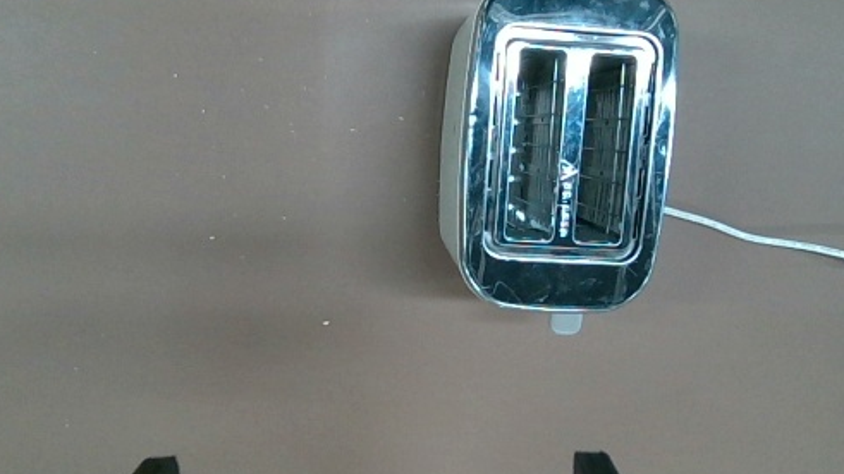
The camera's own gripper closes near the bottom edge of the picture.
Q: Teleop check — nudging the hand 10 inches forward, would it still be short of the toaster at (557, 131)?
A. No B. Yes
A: B
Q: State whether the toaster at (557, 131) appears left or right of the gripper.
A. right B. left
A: A
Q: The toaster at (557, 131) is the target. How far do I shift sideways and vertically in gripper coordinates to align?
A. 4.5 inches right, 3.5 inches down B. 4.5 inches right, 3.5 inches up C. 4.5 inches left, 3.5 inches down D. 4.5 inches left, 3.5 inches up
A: B
